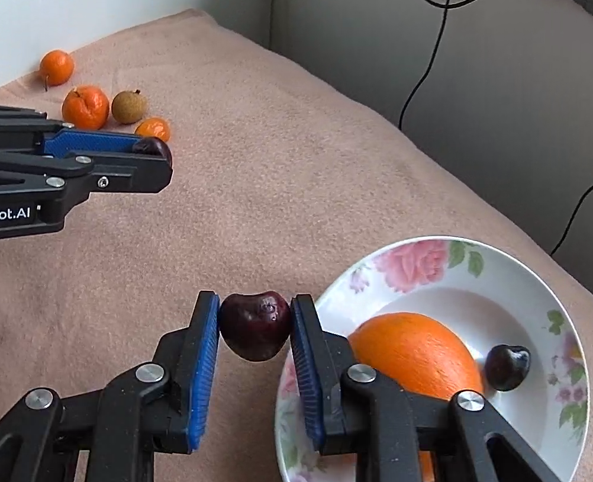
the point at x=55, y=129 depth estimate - 15 centimetres
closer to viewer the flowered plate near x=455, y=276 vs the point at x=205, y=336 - the point at x=205, y=336
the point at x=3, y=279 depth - 17 centimetres
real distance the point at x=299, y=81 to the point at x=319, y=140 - 8 centimetres
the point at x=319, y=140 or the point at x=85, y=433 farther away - the point at x=319, y=140
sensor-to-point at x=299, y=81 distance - 31 centimetres
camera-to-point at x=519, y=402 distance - 17 centimetres
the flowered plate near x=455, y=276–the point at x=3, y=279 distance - 27 centimetres
